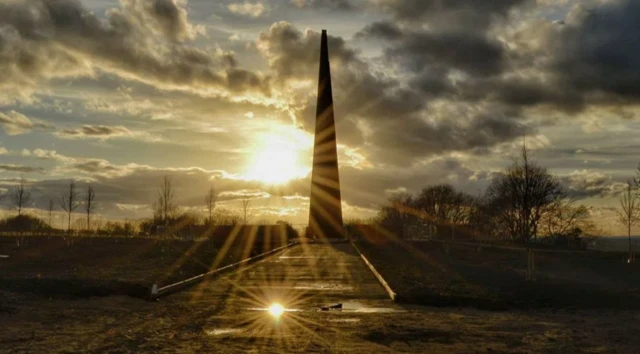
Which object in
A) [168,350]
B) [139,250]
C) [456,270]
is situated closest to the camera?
[168,350]

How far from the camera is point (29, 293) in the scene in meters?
16.6

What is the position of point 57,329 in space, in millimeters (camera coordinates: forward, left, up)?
(11977, 4513, -2622)

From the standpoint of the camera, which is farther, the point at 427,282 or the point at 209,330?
the point at 427,282

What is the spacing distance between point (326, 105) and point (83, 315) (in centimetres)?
5775

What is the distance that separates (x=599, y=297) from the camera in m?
17.5

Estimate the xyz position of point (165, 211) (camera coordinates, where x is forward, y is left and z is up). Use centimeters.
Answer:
(5716, 1268, -283)

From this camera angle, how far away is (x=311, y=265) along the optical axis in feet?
104

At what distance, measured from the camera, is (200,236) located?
70.9m

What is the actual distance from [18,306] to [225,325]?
482 centimetres

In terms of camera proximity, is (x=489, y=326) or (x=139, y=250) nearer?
(x=489, y=326)

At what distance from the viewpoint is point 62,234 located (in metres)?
70.1

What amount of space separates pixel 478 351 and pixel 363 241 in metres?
64.3

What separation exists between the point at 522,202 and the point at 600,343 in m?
55.8

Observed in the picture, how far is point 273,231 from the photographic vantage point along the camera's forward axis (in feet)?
237

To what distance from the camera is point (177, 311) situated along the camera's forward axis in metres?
15.0

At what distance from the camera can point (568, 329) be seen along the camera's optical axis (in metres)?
12.8

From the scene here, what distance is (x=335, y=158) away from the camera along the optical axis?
70.5 metres

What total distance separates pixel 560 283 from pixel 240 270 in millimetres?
12385

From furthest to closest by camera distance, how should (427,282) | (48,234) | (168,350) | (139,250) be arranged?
(48,234) → (139,250) → (427,282) → (168,350)

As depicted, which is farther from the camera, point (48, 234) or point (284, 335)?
point (48, 234)

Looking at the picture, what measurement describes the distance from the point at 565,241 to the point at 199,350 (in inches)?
2314

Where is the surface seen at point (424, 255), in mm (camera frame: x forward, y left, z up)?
(45812, -6872, -5163)
